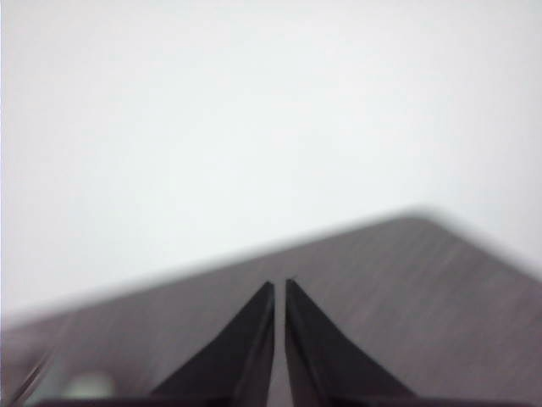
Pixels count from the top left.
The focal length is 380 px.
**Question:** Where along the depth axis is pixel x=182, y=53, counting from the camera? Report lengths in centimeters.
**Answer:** Pixel x=182, y=53 sits about 62.4 cm away.

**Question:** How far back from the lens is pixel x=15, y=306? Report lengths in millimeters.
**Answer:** That's 718 mm.

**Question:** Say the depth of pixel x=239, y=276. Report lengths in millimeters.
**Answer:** Estimated at 716 mm.

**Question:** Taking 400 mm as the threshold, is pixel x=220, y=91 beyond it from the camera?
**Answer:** Yep.

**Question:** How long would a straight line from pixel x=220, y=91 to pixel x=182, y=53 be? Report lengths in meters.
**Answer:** 0.084 m or so.

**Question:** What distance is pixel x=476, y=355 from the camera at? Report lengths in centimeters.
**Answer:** 43.0 cm.

